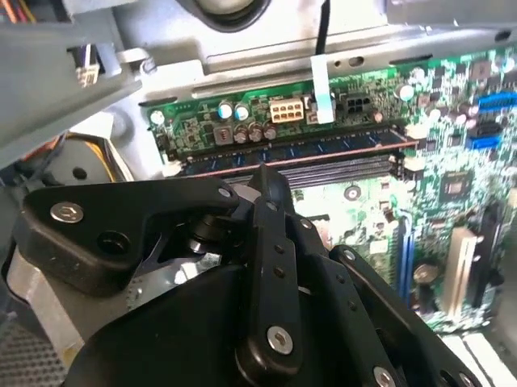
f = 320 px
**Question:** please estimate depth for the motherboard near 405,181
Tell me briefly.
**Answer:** The distance between the lens and the motherboard near 405,181 is 8.6 in.

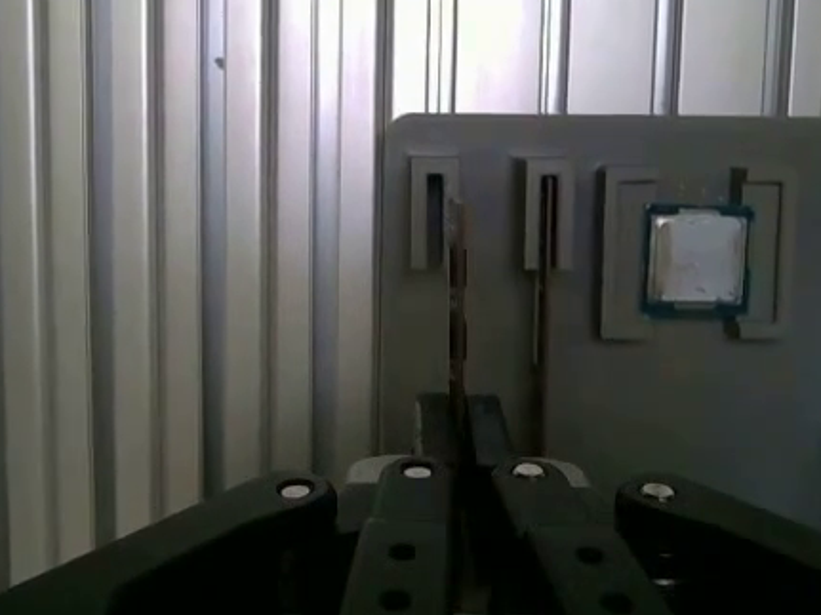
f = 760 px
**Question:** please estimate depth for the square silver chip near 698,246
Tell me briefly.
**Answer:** The distance between the lens and the square silver chip near 698,246 is 9.7 in.

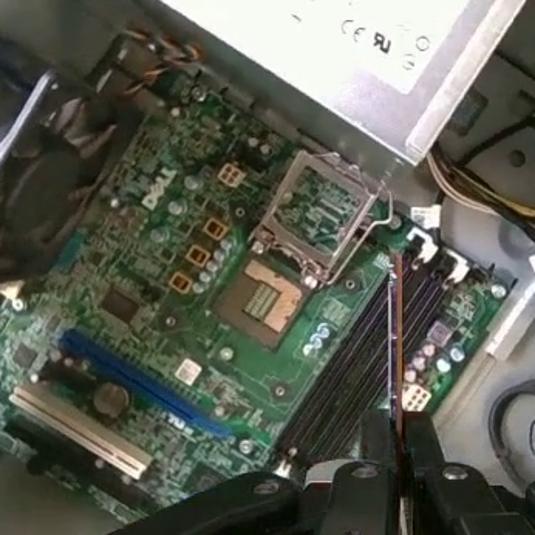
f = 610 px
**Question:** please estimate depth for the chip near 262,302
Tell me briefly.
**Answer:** The distance between the lens and the chip near 262,302 is 13.9 in.

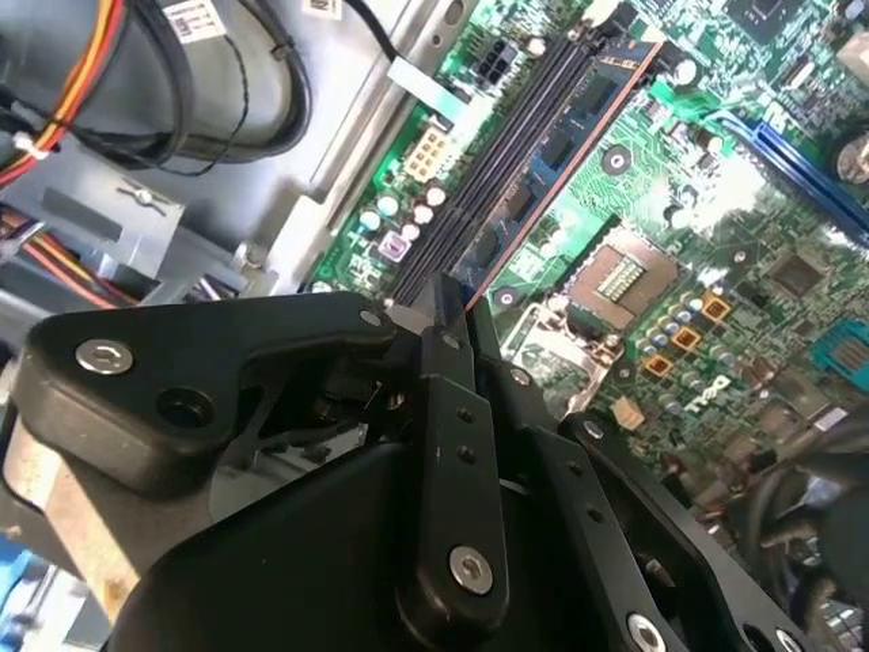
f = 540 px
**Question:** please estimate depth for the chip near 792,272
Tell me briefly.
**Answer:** The distance between the lens and the chip near 792,272 is 9.5 in.

